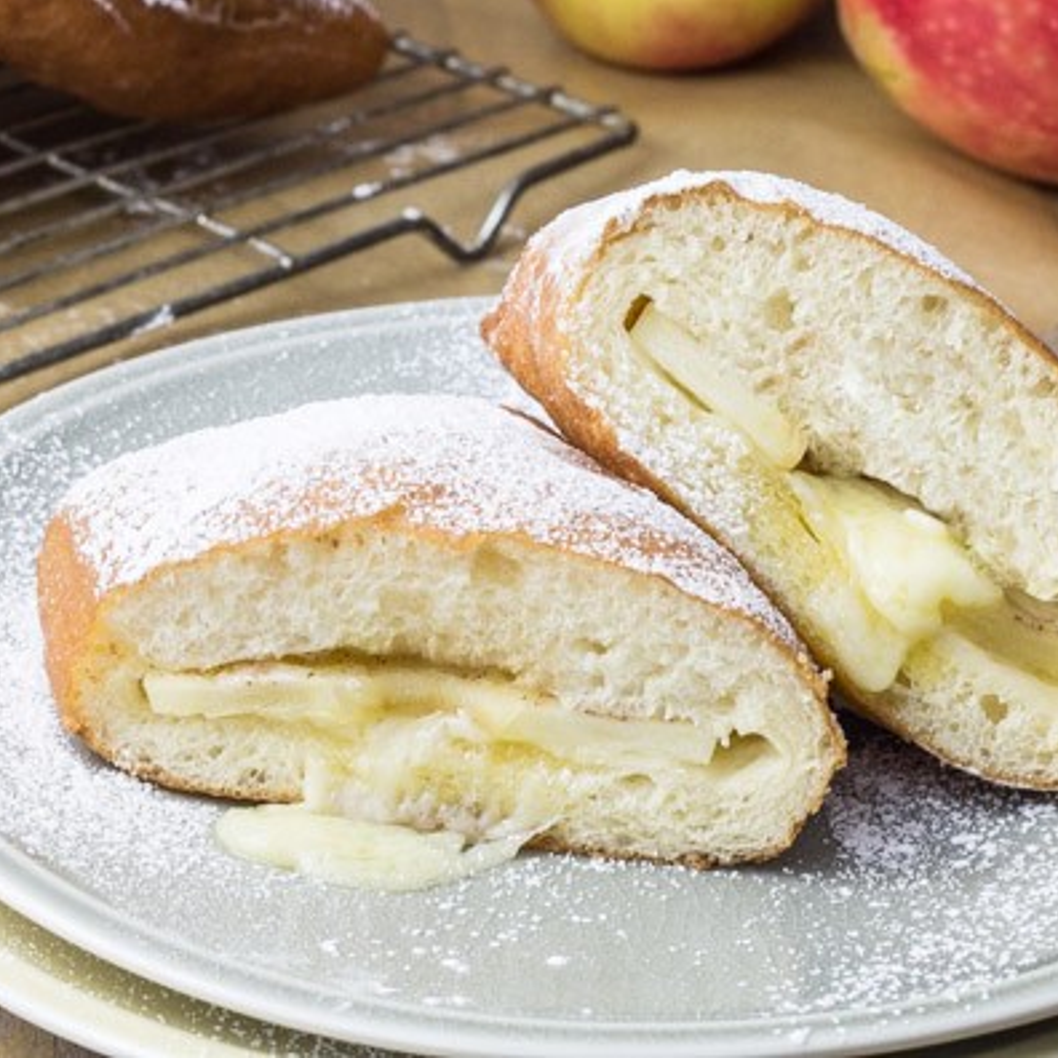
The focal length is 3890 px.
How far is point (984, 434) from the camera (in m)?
0.541
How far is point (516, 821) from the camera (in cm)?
52.4
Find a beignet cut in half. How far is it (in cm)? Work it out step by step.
Pixel: (431, 637)
Edges: (46, 549), (840, 741)
Size in the image = √((840 − 46)² + (741 − 549)²) = 817 px
Real size ≈ 11.0 cm
Distance from the camera = focal length × real size ÷ size in the image = 3890 × 11.0 ÷ 817 = 52.4 cm
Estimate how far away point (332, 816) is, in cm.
52.5
